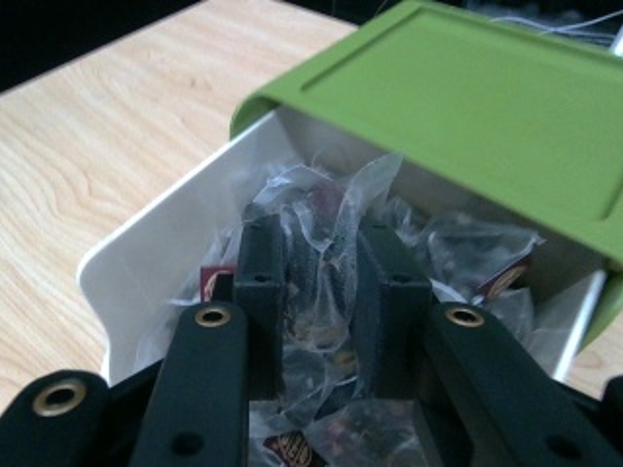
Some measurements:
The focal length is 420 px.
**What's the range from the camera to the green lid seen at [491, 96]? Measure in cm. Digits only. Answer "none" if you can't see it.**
18.1

